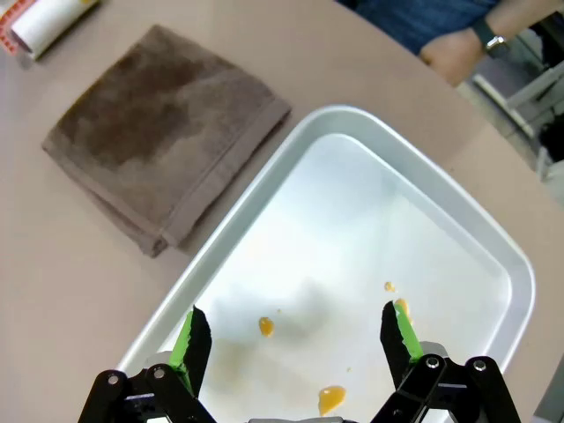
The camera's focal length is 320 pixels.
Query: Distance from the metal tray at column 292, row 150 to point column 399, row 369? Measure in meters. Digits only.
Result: 0.179
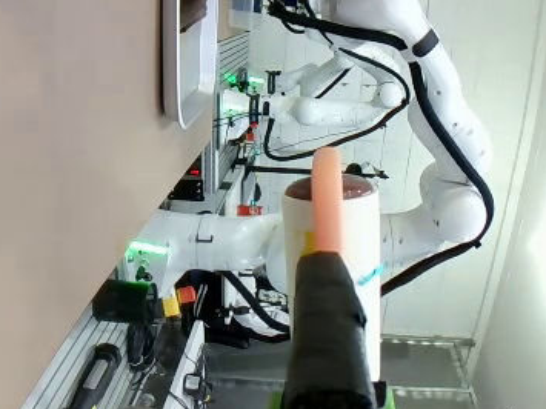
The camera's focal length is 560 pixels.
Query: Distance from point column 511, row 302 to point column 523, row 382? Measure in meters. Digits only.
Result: 0.652
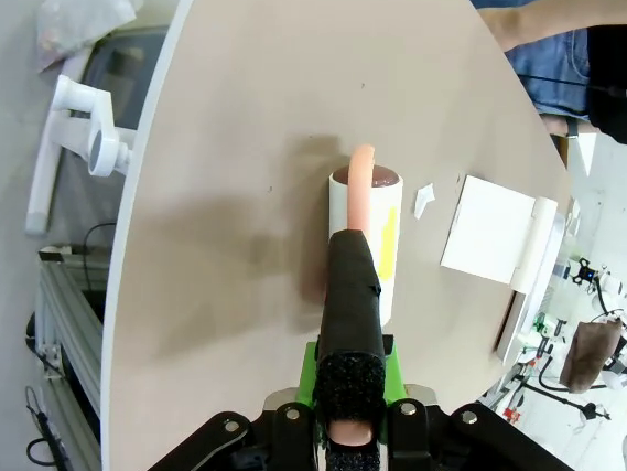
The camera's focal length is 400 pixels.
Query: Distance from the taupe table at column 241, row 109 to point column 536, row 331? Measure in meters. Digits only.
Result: 2.504
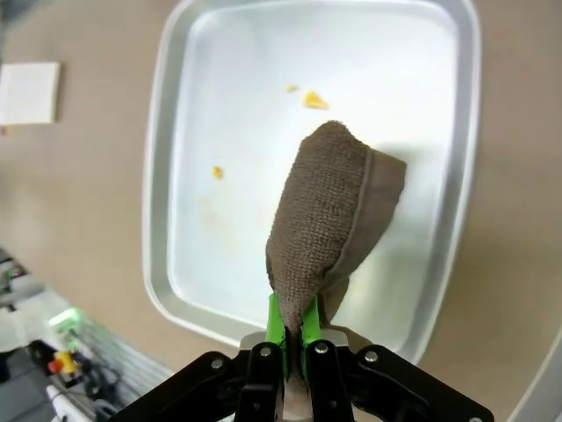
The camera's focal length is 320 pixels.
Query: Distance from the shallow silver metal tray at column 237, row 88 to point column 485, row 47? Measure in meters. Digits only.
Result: 0.227
